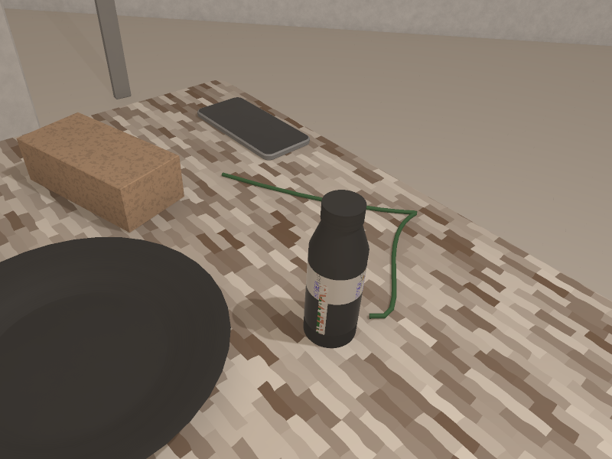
So how far away from us is the box at pixel <103, 170> in this picture in centimeters?
=> About 49 centimetres.
depth of the bottle at pixel <336, 270>
[centimeters]
=> About 35 centimetres.
Which is closer to where the photo was taken from, the phone at pixel <254, 128> or the spot at pixel <141, 146>?
=> The spot at pixel <141, 146>.
Length of the straight line joining the box at pixel <103, 170> and the phone at pixel <254, 128> in centimeters?
=> About 22 centimetres.
The spot at pixel <194, 249> vs the spot at pixel <245, 99>: is the first one farther from the camera? True or false?
=> False.
What depth would a depth sensor at the camera report for the spot at pixel <580, 387> in centimeters?
=> About 38 centimetres.
